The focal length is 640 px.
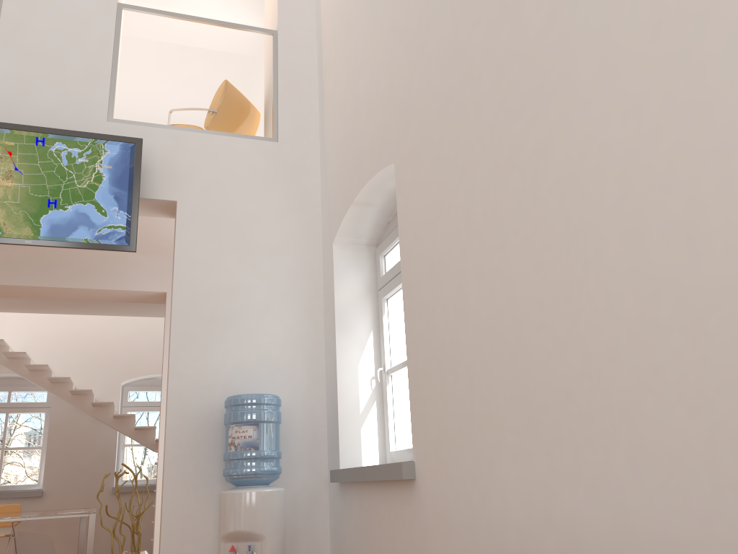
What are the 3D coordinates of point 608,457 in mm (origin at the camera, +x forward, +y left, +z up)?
(1804, -676, -510)

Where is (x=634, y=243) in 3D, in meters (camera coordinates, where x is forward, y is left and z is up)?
(1.75, -0.73, 0.09)

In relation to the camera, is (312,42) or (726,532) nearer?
(726,532)

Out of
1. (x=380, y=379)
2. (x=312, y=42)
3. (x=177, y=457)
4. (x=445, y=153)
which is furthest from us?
(x=312, y=42)

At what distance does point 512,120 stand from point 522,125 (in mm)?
81

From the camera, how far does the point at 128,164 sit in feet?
14.9

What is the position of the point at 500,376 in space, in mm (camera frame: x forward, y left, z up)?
(2385, -491, -370)

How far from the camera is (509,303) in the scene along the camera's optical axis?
92.5 inches

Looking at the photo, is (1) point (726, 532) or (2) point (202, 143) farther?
(2) point (202, 143)

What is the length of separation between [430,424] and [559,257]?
1.20 metres

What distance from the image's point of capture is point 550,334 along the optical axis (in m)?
2.10

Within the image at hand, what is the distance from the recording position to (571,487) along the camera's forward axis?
196cm

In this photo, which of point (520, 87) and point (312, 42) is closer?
point (520, 87)

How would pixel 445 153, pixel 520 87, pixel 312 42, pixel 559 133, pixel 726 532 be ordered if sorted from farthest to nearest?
pixel 312 42, pixel 445 153, pixel 520 87, pixel 559 133, pixel 726 532

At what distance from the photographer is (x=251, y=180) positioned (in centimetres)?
506

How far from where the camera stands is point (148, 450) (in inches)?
473

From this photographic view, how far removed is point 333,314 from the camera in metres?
4.66

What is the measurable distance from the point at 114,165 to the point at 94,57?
1058mm

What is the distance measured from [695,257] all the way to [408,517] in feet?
6.86

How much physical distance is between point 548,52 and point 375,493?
2500mm

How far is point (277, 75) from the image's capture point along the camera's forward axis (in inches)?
214

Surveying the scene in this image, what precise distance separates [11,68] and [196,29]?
145cm

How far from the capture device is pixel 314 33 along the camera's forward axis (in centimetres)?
569
